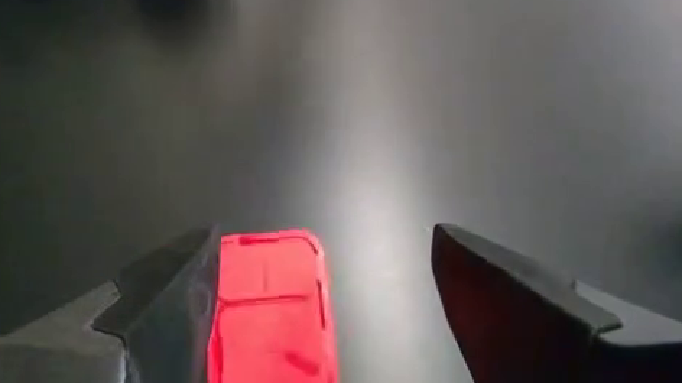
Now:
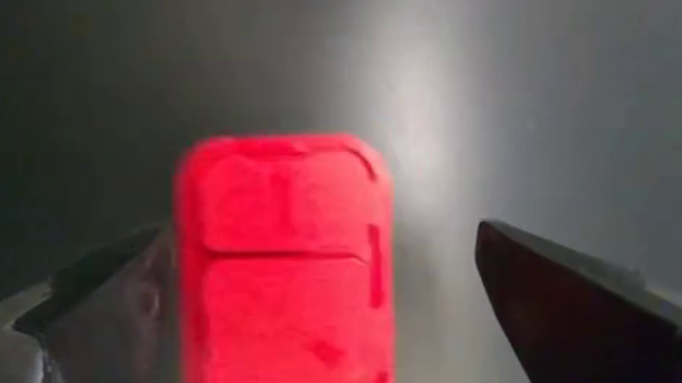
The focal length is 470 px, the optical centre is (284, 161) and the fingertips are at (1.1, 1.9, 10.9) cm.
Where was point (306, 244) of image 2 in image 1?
[279, 293]
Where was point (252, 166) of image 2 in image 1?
[246, 250]
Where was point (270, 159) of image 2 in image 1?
[257, 245]
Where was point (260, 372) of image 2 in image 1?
[254, 376]
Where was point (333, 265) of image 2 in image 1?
[296, 304]
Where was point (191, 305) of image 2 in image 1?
[214, 329]
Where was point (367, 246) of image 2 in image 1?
[315, 292]
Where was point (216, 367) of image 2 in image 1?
[227, 374]
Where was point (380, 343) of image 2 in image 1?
[328, 352]
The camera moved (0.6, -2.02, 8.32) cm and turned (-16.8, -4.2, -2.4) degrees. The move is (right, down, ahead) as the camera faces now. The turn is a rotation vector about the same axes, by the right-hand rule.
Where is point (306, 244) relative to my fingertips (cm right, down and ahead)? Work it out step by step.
Match in image 1: (279, 293)
Lens distortion: small
With the camera's turn undone = (279, 293) rotated by (16.8, 4.2, 2.4) degrees = (311, 152)
Parallax in y = 152 - 244 = -92 px
Pixels from centre = 152 - 161 = -9 px
Depth = (focal length × move down - pixels from centre × move ahead) / parallax = (470 × (-2.02) - (-9) × 8.32) / (-92) = (-949.4 - (-74.88)) / (-92) = -874.52 / (-92) = 9.5 cm
Right of the camera = (x - centre x) × depth / focal length = (306 - 284) × 9.5 / 470 = 0.4 cm
Down from the camera = (y - centre y) × depth / focal length = (244 - 161) × 9.5 / 470 = 1.7 cm
Offset = (right, down, depth) - fingertips = (0.4, 1.7, 9.5) - (1.1, 1.9, 10.9) = (-0.7, -0.2, -1.4) cm
Between the fingers? yes
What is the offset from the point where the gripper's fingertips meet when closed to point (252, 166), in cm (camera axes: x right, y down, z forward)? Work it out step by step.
Match in image 1: (246, 250)
Lens distortion: small
With the camera's turn undone = (246, 250) rotated by (16.8, 4.2, 2.4) degrees = (280, 110)
Parallax in y = 110 - 166 = -56 px
Pixels from centre = 110 - 161 = -51 px
Depth = (focal length × move down - pixels from centre × move ahead) / parallax = (470 × (-2.02) - (-51) × 8.32) / (-56) = (-949.4 - (-424.32)) / (-56) = -525.08 / (-56) = 9.4 cm
Right of the camera = (x - centre x) × depth / focal length = (252 - 284) × 9.4 / 470 = -0.6 cm
Down from the camera = (y - centre y) × depth / focal length = (166 - 161) × 9.4 / 470 = 0.1 cm
Offset = (right, down, depth) - fingertips = (-0.6, 0.1, 9.4) - (1.1, 1.9, 10.9) = (-1.7, -1.8, -1.5) cm
Between the fingers? no
